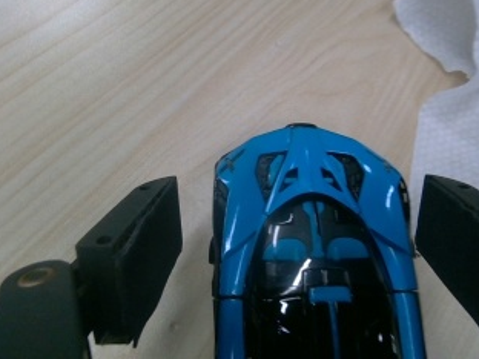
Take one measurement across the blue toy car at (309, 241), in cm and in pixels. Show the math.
Actual span ≈ 6.5 cm
Endpoints: (211, 241), (410, 241)
Span in pixels = 410 − 211 = 199 px
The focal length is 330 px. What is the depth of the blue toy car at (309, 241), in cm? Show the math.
Distance from the camera = focal length × actual span / span in pixels = 330 × 6.5 / 199 = 10.8 cm
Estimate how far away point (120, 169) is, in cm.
13.2
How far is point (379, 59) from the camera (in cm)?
16.2
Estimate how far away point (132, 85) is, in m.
0.145
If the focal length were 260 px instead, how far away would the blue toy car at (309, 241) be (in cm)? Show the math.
Distance from the camera = focal length × actual span / span in pixels = 260 × 6.5 / 199 = 8.5 cm
